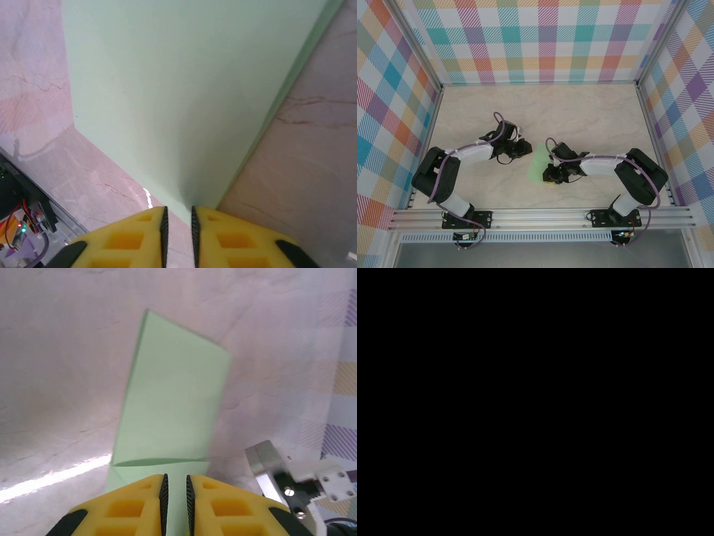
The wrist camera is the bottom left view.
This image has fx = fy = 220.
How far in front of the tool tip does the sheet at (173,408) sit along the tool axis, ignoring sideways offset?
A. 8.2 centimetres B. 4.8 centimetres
A. 8.2 centimetres
